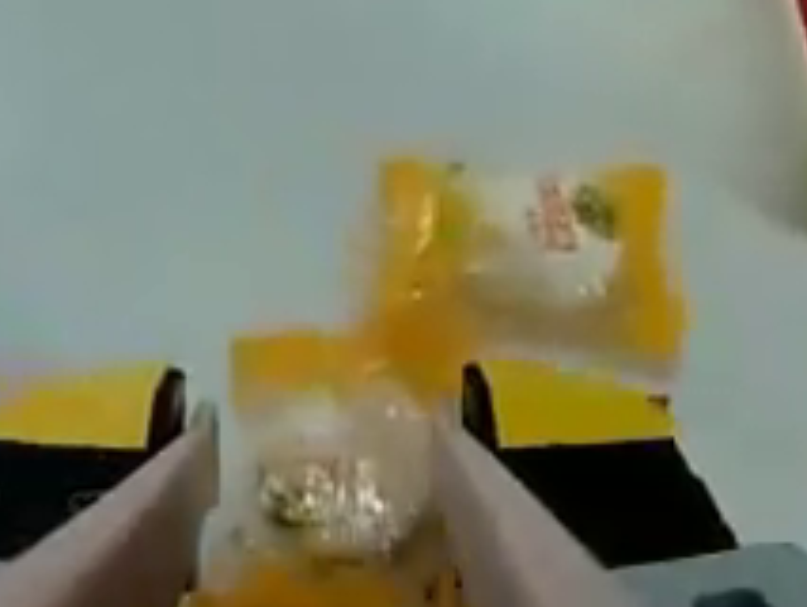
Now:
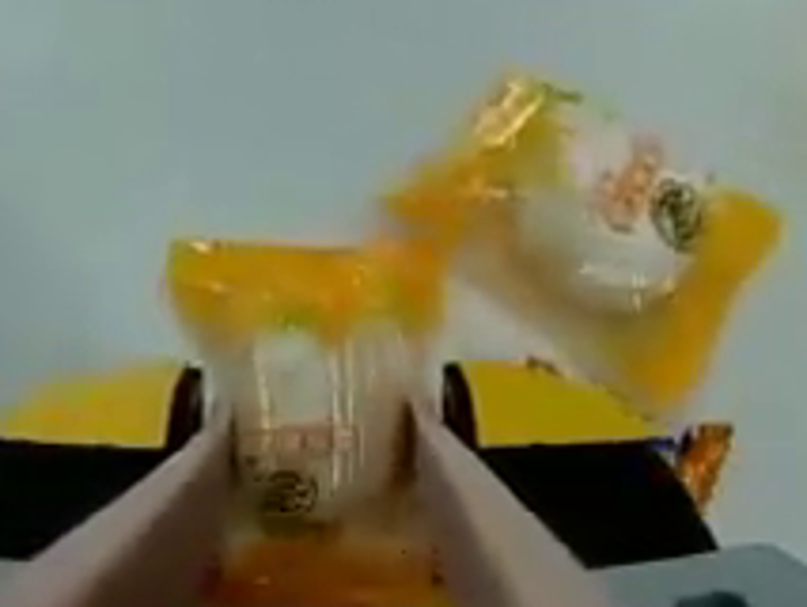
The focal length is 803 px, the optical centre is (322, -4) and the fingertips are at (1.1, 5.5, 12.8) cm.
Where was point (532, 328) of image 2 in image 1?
[502, 348]
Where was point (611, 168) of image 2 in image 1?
[532, 206]
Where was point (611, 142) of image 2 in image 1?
[521, 186]
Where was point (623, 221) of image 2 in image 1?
[565, 243]
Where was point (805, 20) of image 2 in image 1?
[689, 37]
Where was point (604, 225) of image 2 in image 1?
[548, 251]
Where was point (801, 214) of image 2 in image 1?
[711, 210]
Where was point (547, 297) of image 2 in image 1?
[518, 326]
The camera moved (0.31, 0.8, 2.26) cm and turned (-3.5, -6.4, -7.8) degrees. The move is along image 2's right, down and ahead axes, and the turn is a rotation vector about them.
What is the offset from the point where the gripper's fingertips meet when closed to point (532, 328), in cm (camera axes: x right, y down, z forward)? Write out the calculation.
In image 1: (502, 348)
Lens distortion: too large to triangulate
Depth by eye ≈ 13.8 cm
Right of the camera ≈ 3.9 cm
Down from the camera ≈ 6.2 cm
From the fingertips = (right, down, depth) - fingertips = (3.9, 6.2, 13.8) - (1.1, 5.5, 12.8) = (2.8, 0.7, 1.0) cm
Between the fingers? maybe
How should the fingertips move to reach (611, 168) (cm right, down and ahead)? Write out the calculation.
In image 1: (532, 206)
Lens distortion: too large to triangulate
Depth by eye ≈ 14.0 cm
Right of the camera ≈ 5.4 cm
Down from the camera ≈ 3.2 cm
From the fingertips = (right, down, depth) - fingertips = (5.4, 3.2, 14.0) - (1.1, 5.5, 12.8) = (4.3, -2.3, 1.2) cm
Between the fingers? no
